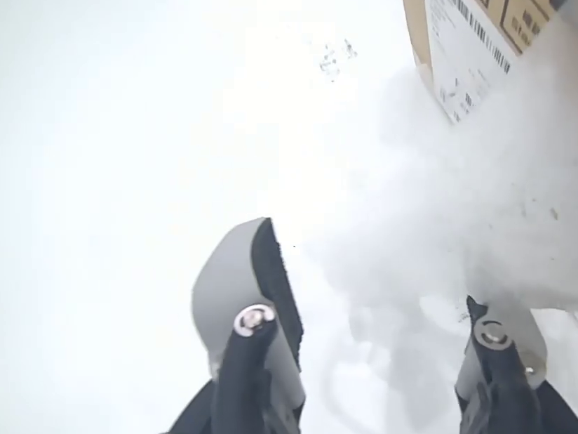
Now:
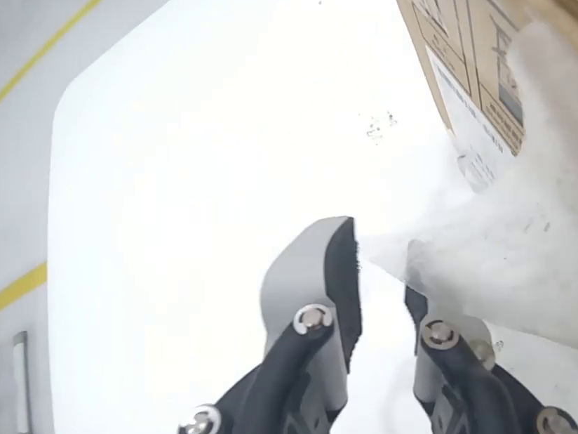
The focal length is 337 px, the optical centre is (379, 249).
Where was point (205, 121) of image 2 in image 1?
[109, 44]
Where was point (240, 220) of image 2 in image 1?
[163, 172]
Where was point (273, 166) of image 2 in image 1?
[203, 103]
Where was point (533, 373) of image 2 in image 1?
hidden
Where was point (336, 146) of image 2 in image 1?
[282, 80]
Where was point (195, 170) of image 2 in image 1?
[99, 108]
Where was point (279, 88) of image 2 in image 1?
[205, 3]
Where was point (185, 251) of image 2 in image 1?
[94, 211]
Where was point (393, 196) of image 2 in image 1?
[354, 144]
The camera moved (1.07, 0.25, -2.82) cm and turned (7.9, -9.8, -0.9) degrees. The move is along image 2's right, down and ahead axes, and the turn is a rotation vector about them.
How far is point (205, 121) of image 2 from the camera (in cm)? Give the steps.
Match in image 1: (109, 44)
Lens distortion: too large to triangulate
Estimated depth ≈ 30.4 cm
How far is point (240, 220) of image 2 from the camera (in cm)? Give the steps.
Match in image 1: (163, 172)
Lens distortion: too large to triangulate
Estimated depth ≈ 27.0 cm
